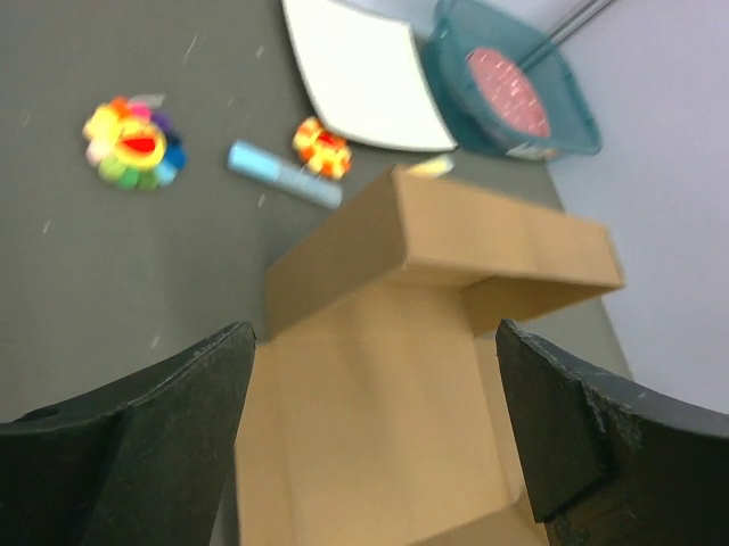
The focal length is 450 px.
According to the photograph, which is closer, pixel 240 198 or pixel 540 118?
pixel 240 198

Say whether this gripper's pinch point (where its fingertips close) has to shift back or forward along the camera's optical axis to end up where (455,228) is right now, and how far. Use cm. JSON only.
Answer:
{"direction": "forward", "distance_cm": 12.4}

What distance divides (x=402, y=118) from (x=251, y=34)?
0.200 metres

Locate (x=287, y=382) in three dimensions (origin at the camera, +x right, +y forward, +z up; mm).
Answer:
(-68, 365, -90)

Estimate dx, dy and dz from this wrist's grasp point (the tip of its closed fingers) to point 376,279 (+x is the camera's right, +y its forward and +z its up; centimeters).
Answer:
(0.3, 11.1, 1.6)

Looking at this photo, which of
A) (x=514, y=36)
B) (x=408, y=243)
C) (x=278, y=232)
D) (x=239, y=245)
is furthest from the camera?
(x=514, y=36)

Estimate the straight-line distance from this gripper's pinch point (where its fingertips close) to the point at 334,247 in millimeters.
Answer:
155

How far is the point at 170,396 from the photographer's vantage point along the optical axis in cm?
9.0

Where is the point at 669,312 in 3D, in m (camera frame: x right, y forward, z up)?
(0.493, 0.727, -0.063)

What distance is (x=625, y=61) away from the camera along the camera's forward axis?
749mm

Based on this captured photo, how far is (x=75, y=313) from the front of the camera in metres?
0.294

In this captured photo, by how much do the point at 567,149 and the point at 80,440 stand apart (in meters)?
0.747

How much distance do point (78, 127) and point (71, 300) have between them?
0.139 meters

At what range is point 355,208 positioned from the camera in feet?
0.927

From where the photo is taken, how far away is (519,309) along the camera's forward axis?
0.474m

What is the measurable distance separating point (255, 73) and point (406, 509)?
1.480ft

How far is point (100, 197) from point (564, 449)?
1.152 feet

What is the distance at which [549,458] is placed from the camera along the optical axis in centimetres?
10.3

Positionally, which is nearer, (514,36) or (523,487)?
(523,487)

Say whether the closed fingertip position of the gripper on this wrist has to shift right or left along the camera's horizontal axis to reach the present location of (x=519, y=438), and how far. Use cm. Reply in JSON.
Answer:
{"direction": "right", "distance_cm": 4.1}

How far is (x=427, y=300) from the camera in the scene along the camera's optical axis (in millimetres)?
495

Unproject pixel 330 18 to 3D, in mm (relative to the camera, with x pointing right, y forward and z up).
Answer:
(-49, 547, 317)

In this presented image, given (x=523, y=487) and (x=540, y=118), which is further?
(x=540, y=118)

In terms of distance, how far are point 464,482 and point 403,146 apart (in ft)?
1.252

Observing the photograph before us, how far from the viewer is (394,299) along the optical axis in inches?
18.39

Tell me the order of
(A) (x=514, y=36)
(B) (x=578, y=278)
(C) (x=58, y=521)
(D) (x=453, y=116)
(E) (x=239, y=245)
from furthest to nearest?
1. (A) (x=514, y=36)
2. (D) (x=453, y=116)
3. (E) (x=239, y=245)
4. (B) (x=578, y=278)
5. (C) (x=58, y=521)

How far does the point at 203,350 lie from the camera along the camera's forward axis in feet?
0.376
